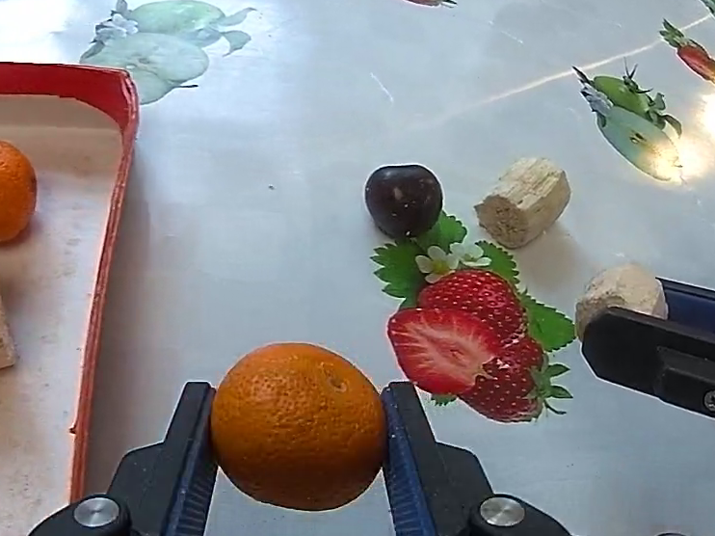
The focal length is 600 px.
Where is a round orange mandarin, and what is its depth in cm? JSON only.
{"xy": [300, 426], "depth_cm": 10.3}
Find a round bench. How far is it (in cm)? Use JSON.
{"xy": [287, 76], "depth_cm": 27.2}
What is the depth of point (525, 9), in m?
0.363
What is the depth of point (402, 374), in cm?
18.7
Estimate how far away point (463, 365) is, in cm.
19.1
